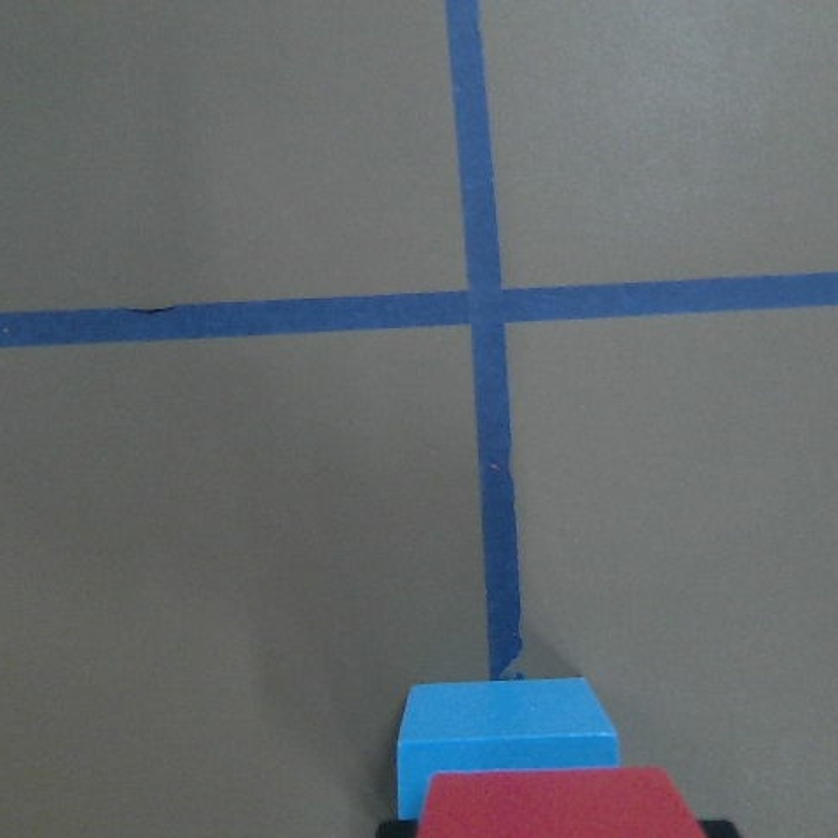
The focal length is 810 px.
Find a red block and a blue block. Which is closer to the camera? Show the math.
Red block: at (578, 802), depth ≈ 14.9 cm
Blue block: at (524, 737), depth ≈ 18.2 cm
Compare the depths: 14.9 < 18.2
Closer to the camera: red block
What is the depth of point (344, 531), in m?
0.231
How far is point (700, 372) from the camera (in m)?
0.238
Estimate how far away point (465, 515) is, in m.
0.233
